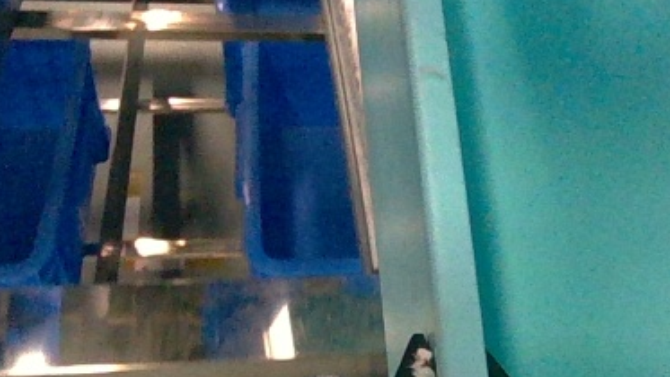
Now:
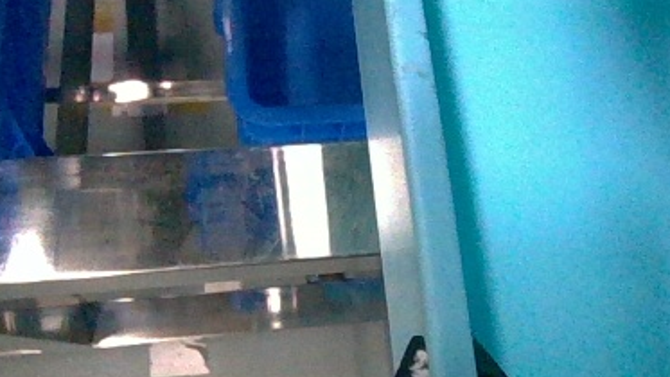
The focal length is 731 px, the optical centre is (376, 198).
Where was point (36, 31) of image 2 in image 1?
[84, 194]
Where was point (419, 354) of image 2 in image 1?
on the gripper
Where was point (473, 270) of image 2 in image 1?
hidden
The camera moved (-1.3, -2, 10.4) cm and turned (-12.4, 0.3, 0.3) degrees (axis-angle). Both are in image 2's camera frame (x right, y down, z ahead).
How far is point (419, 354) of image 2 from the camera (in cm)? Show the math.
Same point in image 1: it moves with the camera, so can't triangulate
Depth by eye ≈ 8.2 cm
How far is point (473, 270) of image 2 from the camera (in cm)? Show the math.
Same point in image 1: hidden, so can't triangulate
Depth by eye ≈ 16.4 cm
